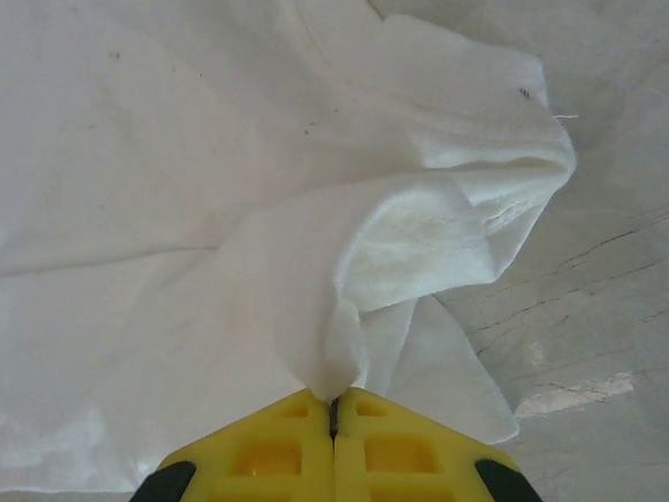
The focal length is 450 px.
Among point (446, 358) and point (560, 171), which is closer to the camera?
point (560, 171)

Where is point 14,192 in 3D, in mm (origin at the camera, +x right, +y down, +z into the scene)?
(-185, -34, 252)

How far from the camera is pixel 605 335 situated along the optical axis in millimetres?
143

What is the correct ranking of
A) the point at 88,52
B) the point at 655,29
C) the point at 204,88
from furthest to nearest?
the point at 88,52
the point at 204,88
the point at 655,29

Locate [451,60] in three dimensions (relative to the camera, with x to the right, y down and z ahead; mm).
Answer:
(36, -59, 137)

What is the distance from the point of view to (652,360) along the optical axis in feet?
0.457

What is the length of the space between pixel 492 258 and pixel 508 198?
20 millimetres

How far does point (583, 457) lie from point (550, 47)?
0.135 metres

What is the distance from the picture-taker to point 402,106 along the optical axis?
145 millimetres

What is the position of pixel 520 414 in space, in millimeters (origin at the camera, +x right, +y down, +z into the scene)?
(67, 59, 162)

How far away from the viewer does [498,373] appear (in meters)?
0.161

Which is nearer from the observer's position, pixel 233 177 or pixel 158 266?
pixel 233 177

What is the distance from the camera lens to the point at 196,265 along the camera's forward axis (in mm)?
210

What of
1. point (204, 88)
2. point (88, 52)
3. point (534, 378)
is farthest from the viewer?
point (88, 52)

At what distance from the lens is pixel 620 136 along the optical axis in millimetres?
127

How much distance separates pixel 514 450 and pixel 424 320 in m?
0.058

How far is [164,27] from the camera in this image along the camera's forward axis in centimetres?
18.1

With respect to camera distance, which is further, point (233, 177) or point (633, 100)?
point (233, 177)

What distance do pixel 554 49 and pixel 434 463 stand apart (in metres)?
0.119

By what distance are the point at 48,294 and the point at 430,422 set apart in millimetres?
272

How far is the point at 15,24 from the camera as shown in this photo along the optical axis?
0.710 ft

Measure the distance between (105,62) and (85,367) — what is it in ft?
0.602

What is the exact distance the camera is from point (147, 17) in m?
0.183
